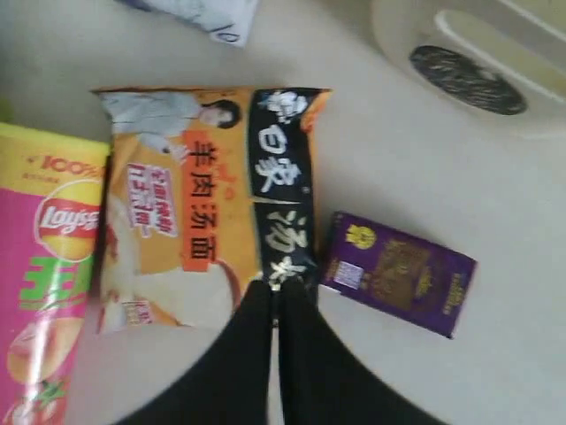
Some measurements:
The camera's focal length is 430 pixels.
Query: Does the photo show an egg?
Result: no
